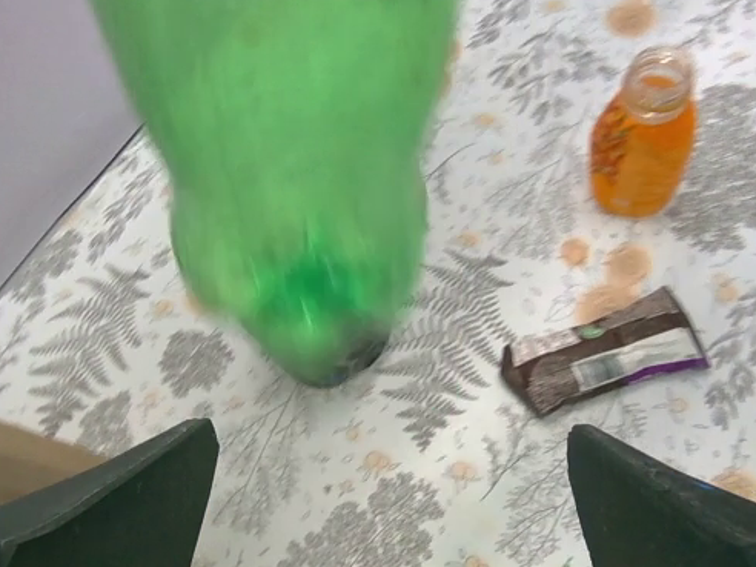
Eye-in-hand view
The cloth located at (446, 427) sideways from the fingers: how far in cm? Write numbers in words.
Right four centimetres.

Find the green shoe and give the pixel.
Not in view.

